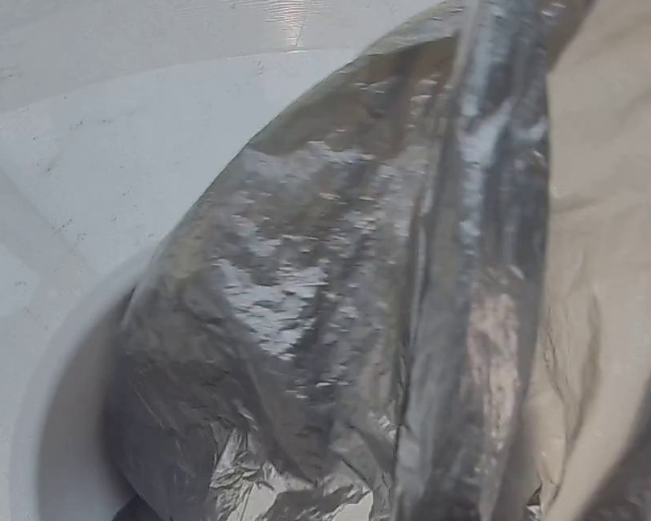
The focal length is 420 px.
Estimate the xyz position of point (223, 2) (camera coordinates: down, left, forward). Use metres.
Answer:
(-0.316, 0.133, 0.491)

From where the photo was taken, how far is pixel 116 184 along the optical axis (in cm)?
40.1

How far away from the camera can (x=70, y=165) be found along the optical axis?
1.294ft

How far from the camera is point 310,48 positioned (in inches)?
19.76

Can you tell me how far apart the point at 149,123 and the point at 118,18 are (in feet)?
0.511

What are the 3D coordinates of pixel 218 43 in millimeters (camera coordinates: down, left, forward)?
(-250, 128, 472)

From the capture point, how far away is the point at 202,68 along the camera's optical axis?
1.502 ft

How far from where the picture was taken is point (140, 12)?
18.12 inches

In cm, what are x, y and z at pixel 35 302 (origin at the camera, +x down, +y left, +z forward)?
(2.8, 26.5, 35.2)

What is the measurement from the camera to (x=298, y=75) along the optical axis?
19.12 inches

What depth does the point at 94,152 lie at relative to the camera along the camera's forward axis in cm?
40.4

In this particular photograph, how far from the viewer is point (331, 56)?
19.94 inches

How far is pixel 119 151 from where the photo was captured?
1.347 feet
